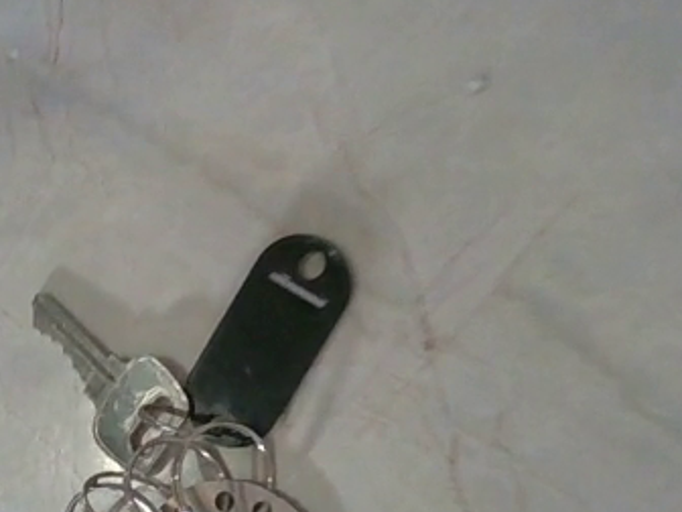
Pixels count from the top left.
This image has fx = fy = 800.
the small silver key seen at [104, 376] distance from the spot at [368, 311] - 2.5 inches
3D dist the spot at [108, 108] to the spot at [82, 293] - 1.8 inches
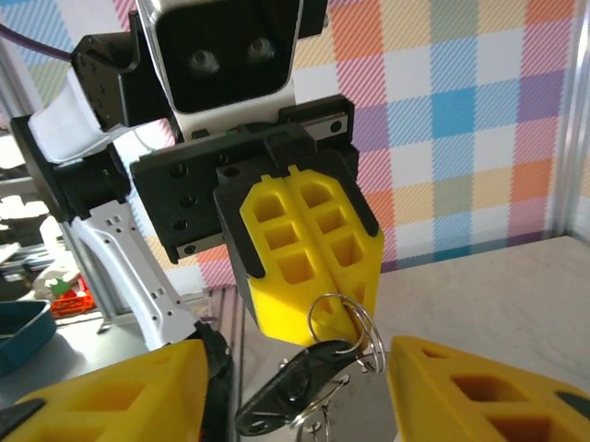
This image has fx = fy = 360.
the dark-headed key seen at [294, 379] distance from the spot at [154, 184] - 3.4 inches
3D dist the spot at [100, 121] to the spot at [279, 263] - 8.8 inches
